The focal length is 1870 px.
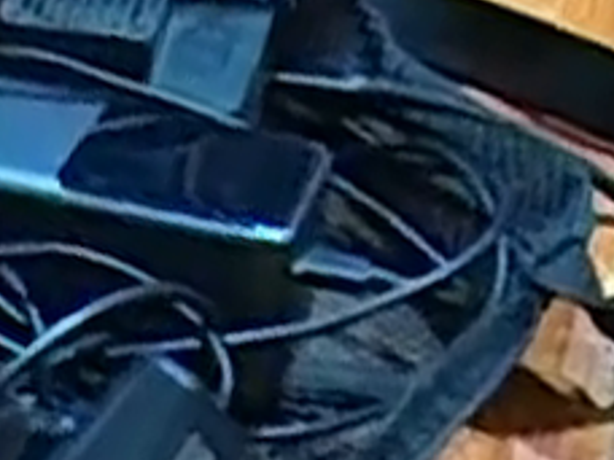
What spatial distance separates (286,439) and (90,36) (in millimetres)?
115

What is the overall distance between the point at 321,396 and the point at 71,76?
100mm

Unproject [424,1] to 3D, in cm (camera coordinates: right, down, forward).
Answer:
(3.3, -6.6, 54.6)

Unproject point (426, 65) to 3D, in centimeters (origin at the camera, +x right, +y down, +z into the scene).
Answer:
(3.3, -4.5, 52.6)

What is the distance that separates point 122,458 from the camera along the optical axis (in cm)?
35.8

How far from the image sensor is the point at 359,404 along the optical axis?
43.8cm

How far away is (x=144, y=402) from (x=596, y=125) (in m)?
0.215

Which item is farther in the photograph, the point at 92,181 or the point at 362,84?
the point at 362,84

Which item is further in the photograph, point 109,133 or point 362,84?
point 362,84

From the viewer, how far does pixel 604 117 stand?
1.735 ft

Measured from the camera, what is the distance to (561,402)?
1.506 ft

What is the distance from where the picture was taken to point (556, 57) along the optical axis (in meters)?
0.539

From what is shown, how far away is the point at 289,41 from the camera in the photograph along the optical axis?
505 mm

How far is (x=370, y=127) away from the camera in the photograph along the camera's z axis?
19.79 inches

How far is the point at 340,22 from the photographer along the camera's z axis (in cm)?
51.6

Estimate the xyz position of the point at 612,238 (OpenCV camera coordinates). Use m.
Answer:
(0.081, 0.002, 0.509)

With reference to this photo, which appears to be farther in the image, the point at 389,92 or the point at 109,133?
the point at 389,92

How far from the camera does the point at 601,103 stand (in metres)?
0.528

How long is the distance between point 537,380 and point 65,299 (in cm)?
13.0

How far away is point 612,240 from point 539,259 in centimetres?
6.9

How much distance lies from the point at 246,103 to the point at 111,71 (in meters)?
0.034
